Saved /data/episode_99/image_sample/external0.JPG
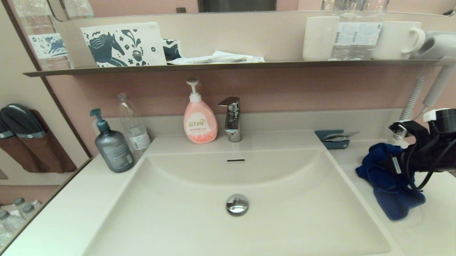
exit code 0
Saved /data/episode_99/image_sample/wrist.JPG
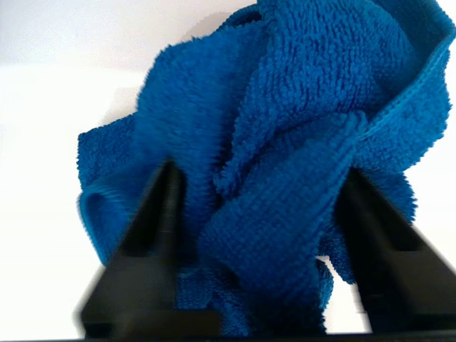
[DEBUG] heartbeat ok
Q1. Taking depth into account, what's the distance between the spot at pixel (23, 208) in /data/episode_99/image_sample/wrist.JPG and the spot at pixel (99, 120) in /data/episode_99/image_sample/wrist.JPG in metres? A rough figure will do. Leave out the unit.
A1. 0.06

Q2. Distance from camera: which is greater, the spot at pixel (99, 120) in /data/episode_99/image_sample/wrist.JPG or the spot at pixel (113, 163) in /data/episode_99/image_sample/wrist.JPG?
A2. spot at pixel (99, 120) in /data/episode_99/image_sample/wrist.JPG

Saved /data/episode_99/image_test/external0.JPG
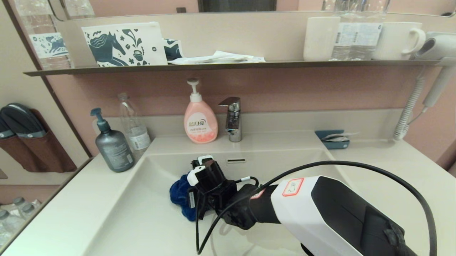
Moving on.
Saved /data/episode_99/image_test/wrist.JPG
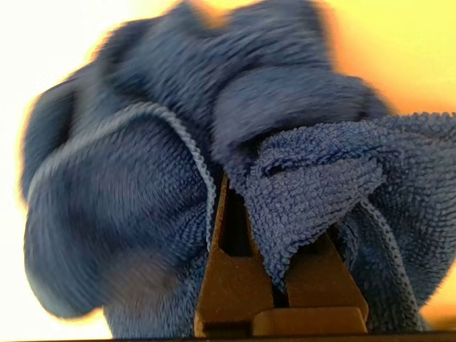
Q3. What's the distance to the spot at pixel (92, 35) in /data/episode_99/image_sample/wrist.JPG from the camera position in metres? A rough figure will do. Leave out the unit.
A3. 0.16

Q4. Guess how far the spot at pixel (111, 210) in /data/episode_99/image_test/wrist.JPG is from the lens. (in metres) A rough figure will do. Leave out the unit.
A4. 0.13

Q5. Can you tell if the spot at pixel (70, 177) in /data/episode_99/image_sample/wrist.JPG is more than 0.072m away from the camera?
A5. Yes.

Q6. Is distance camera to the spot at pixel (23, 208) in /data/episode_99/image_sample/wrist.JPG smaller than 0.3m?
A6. Yes.

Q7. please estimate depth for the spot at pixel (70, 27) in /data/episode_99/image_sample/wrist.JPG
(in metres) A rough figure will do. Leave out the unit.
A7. 0.16

